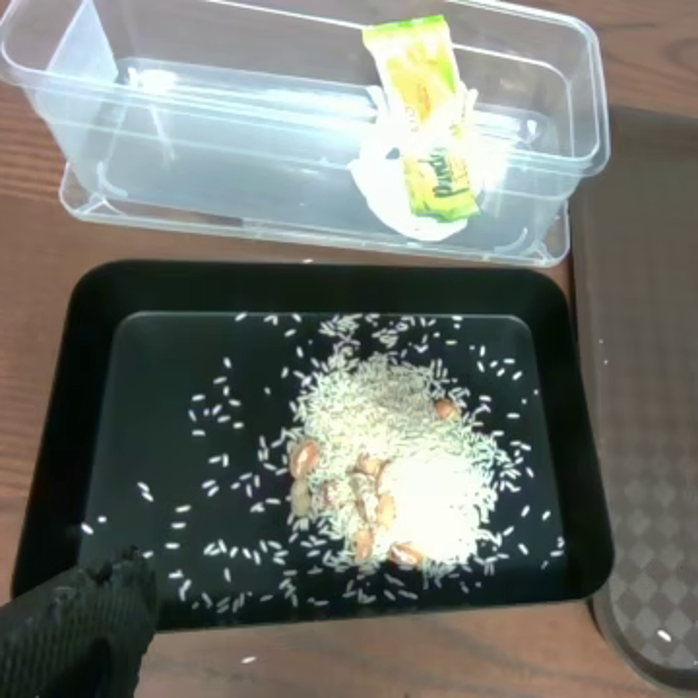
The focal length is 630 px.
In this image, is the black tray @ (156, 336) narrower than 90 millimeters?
no
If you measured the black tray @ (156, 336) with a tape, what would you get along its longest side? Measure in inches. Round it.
My estimate is 11 inches.
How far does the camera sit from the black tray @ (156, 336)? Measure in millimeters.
Somewhere near 361 millimeters.
